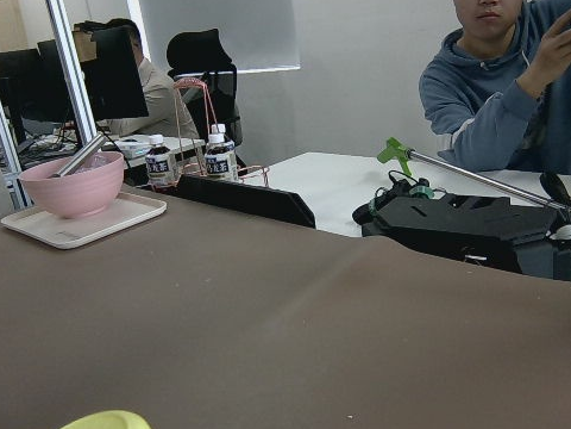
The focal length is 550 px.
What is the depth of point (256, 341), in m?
0.58
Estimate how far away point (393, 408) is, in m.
0.46
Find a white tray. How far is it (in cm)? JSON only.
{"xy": [129, 210], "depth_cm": 107.3}
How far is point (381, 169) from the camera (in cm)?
146.6
